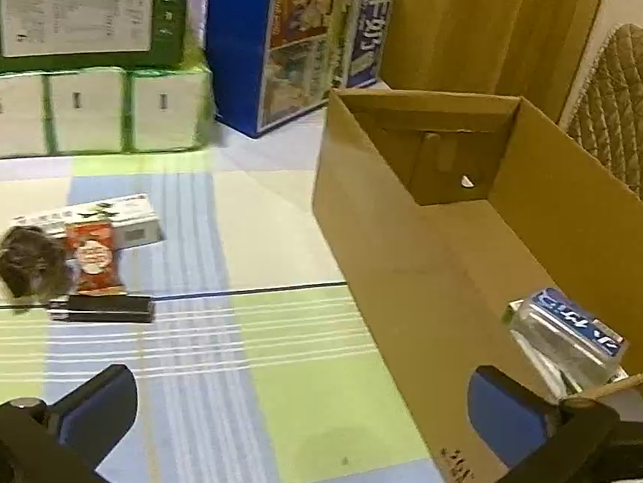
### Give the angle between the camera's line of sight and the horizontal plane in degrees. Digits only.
38

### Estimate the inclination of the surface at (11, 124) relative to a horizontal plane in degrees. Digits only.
90

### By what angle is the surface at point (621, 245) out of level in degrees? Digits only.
87

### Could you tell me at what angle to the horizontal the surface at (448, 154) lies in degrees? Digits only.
90

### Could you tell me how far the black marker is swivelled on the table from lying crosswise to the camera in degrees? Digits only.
10

